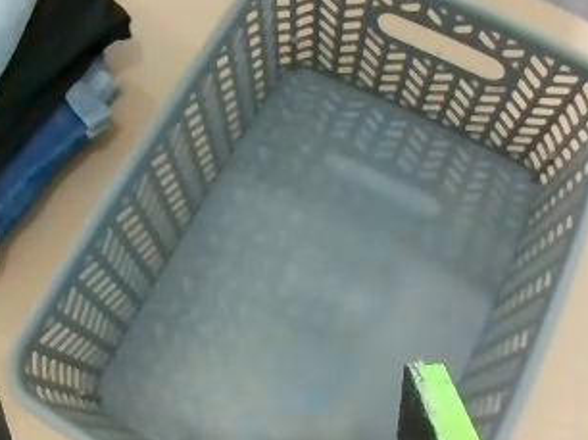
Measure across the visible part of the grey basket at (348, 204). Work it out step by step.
Physical span: about 22.0 cm
Edges: (143, 147), (534, 368)
Span in pixels = sqrt((534 - 143)^2 + (368 - 147)^2) = 449 px
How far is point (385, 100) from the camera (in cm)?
48.6
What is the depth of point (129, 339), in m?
0.437
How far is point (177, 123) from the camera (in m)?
0.368
